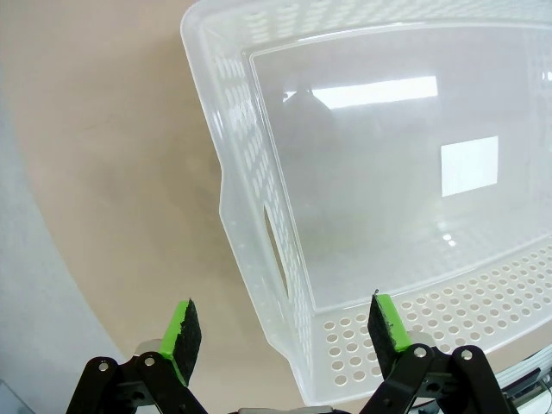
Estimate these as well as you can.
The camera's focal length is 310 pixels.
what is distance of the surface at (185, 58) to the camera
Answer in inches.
around 6 inches

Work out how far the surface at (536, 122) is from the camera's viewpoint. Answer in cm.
around 17 centimetres

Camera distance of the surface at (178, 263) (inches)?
around 8 inches

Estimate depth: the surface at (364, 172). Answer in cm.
around 18 centimetres

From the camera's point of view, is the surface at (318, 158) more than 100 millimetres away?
yes

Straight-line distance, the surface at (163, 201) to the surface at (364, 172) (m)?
around 0.13 metres

